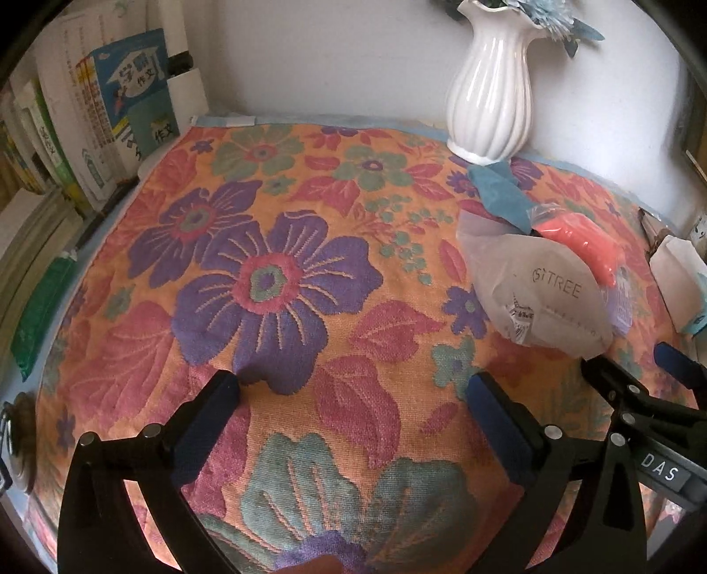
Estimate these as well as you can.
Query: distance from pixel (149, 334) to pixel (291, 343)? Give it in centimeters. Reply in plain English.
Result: distance from pixel (149, 334) to pixel (291, 343) is roughly 8.5 cm
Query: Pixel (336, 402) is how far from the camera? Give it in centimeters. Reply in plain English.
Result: Along the camera's viewing axis, pixel (336, 402) is 10.7 cm out.
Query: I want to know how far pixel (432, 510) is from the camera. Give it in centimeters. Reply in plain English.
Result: As far as I can tell, pixel (432, 510) is 7.8 cm from the camera.
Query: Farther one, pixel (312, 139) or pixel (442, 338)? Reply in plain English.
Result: Between pixel (312, 139) and pixel (442, 338), the greater distance from the camera belongs to pixel (312, 139).
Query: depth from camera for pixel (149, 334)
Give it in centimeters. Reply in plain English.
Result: From the viewpoint of this photo, pixel (149, 334) is 12.1 cm away.
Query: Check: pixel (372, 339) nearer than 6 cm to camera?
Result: no
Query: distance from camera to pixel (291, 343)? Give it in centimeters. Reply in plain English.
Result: Pixel (291, 343) appears at a camera distance of 12.2 cm.
